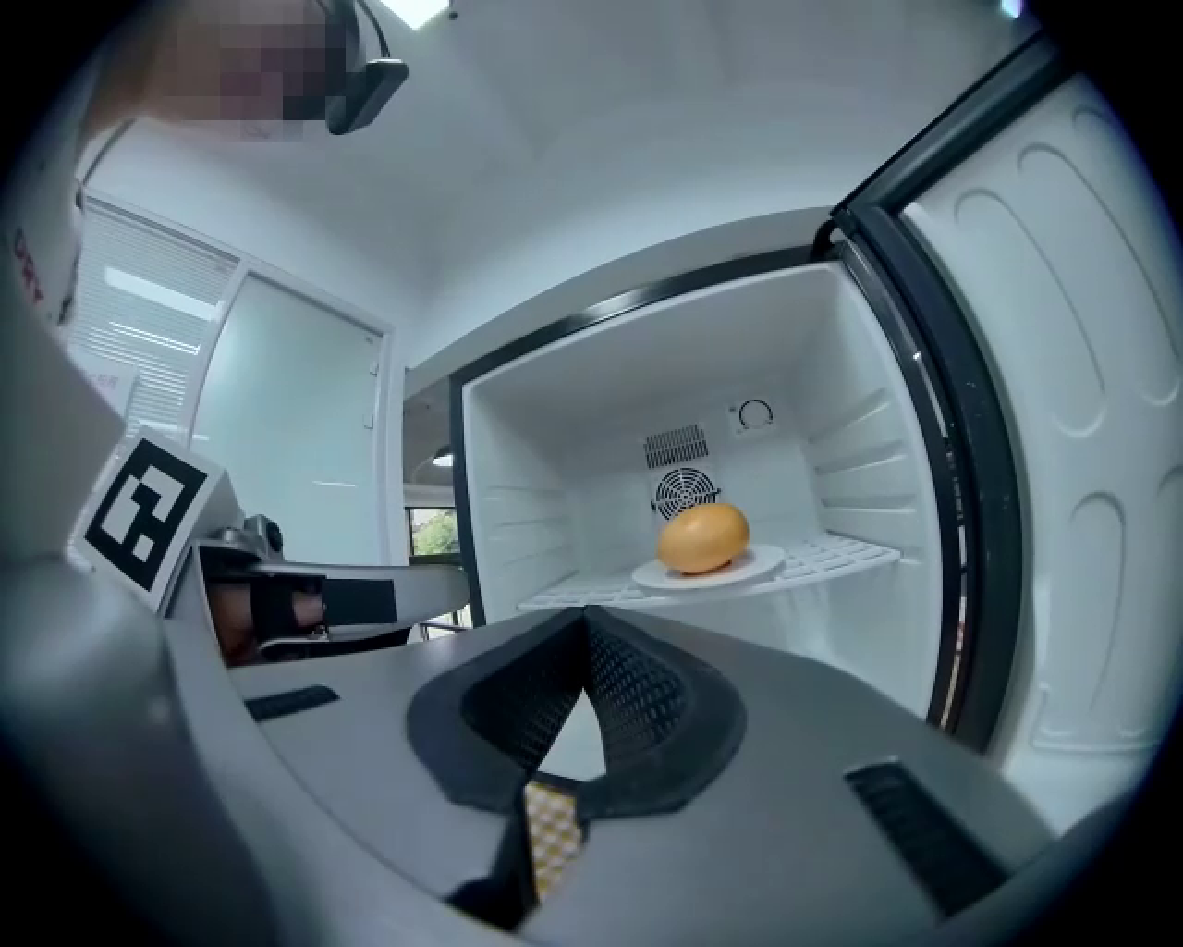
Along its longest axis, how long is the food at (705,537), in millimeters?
Best guess, 90mm.
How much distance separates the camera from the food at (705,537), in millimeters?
Around 238mm.
